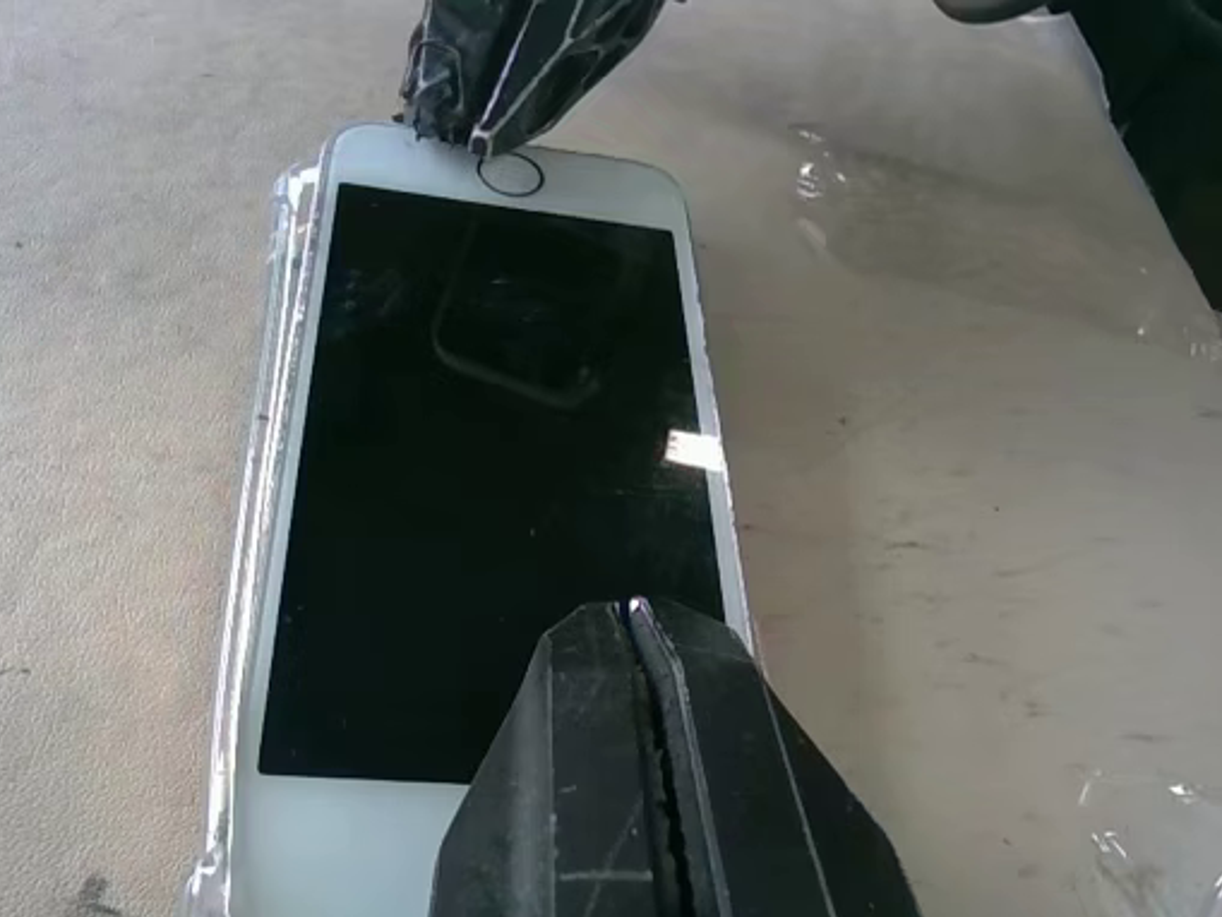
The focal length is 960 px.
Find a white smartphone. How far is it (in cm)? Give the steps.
Pixel: (502, 462)
Endpoints: (273, 537), (746, 608)
Apparent span = √((746 - 273)² + (608 - 537)²) = 478 px
Physical span ≈ 5.9 cm
Distance = focal length · physical span / apparent span = 960 · 5.9 / 478 = 11.8 cm
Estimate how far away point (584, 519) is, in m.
0.123
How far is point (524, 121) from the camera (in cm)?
14.5
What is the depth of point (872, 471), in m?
0.148
